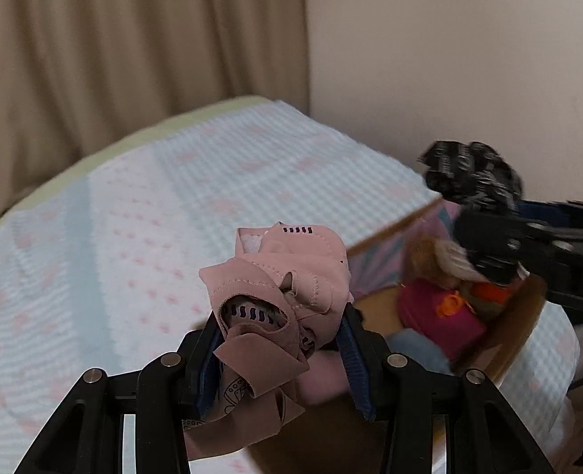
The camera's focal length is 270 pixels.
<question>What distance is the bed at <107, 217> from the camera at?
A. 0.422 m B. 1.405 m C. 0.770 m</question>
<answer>A. 0.422 m</answer>
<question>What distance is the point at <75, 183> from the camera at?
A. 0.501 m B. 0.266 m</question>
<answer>A. 0.501 m</answer>
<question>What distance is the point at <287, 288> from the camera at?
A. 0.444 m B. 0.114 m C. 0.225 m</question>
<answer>B. 0.114 m</answer>
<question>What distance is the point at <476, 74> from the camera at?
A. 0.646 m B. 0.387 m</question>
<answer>B. 0.387 m</answer>
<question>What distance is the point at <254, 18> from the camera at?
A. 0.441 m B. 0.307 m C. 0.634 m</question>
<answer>C. 0.634 m</answer>
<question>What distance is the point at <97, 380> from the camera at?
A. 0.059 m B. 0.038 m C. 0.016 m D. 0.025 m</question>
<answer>A. 0.059 m</answer>
